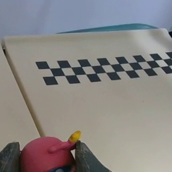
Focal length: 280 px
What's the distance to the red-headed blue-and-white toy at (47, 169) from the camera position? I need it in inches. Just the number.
4.9

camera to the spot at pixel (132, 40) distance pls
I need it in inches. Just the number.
14.5

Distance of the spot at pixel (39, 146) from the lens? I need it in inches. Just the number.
5.2

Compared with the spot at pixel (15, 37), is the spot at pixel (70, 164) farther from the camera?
no

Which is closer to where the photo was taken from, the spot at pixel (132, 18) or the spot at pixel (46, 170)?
spot at pixel (46, 170)

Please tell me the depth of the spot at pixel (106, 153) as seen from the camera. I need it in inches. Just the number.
8.6

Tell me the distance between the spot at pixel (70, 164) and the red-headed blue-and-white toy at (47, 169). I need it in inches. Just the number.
0.5

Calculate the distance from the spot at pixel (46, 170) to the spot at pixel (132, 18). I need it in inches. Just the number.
25.8

